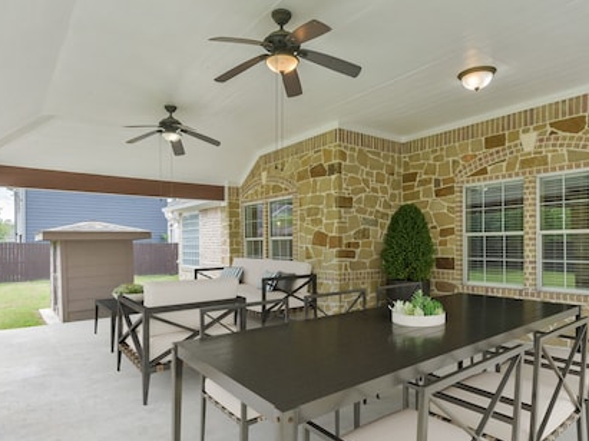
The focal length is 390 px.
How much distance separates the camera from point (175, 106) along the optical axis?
4.92m

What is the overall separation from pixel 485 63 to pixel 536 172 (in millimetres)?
1625

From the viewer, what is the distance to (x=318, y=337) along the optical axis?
1.96 meters

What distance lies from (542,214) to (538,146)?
2.62 feet

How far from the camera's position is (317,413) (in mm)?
1174

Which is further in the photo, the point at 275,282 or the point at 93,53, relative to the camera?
the point at 275,282

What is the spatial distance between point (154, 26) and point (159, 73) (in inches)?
35.8

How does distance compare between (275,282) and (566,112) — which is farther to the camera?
(275,282)

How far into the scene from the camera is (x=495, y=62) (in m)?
3.79

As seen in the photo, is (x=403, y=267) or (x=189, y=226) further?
(x=189, y=226)

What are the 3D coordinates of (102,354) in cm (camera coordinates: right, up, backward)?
(-226, -159, -452)

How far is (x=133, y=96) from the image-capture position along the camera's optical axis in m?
4.64

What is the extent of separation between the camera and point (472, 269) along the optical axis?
5.28 m

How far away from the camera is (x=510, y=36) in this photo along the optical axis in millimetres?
3343

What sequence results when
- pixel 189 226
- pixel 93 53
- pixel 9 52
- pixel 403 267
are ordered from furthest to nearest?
1. pixel 189 226
2. pixel 403 267
3. pixel 93 53
4. pixel 9 52

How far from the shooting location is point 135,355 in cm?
340

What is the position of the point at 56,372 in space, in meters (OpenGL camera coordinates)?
(-2.40, -1.56, -3.88)

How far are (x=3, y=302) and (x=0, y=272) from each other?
3.41m

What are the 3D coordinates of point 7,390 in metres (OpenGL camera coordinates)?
(-2.56, -1.53, -3.42)

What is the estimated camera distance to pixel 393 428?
150 cm

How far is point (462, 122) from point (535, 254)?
1.99 meters

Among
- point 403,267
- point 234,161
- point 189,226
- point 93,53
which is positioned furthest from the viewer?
point 189,226

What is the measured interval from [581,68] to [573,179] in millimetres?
1218
